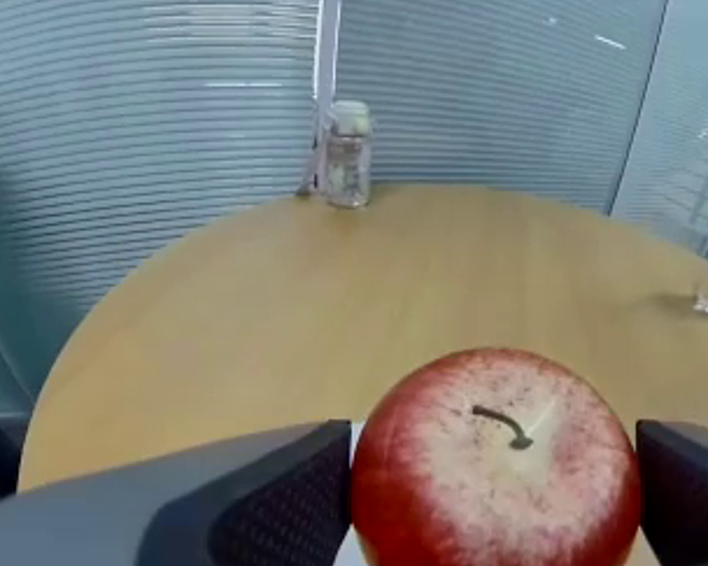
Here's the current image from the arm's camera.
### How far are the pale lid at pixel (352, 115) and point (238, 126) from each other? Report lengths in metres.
around 0.332 m

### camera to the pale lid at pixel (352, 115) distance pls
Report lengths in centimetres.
around 56.3 cm

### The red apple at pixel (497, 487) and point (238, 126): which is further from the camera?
point (238, 126)

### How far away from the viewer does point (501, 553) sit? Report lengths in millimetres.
around 50 mm

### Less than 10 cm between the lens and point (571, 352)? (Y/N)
N

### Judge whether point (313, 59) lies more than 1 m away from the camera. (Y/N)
N

